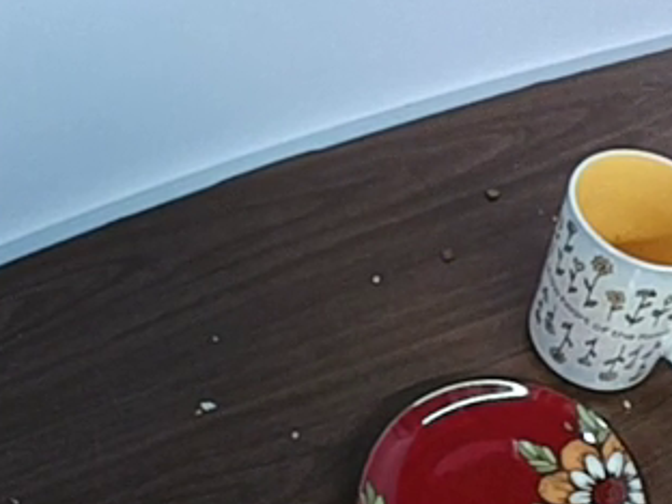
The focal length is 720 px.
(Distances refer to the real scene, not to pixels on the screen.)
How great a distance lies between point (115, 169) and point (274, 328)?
0.608 feet

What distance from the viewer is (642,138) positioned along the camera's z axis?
0.576m

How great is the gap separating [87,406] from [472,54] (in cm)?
42.7

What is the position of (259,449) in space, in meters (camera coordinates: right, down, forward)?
(-0.043, 0.111, 0.395)

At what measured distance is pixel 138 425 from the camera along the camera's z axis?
0.405 m

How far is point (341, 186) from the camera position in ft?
1.760

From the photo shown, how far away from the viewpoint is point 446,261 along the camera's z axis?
1.593ft

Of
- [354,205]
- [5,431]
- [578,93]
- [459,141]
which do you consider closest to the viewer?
[5,431]

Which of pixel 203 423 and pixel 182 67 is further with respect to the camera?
pixel 182 67

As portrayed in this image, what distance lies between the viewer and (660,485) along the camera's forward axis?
374 millimetres

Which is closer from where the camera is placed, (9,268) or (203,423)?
(203,423)

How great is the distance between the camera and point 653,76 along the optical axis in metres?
0.639

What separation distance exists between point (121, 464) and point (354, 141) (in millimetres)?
309

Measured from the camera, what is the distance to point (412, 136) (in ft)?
1.883

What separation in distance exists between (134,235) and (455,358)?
242 mm

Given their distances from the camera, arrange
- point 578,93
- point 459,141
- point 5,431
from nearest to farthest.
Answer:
point 5,431 → point 459,141 → point 578,93

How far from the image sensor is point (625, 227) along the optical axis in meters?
0.398

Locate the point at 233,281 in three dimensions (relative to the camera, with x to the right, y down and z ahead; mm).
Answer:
(-68, 19, 478)

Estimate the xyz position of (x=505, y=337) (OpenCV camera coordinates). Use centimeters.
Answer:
(10.6, 5.2, 44.4)

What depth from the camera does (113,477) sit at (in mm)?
382

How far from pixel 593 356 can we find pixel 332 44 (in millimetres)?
301

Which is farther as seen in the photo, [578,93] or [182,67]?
[578,93]

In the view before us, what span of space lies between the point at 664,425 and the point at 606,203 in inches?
5.45
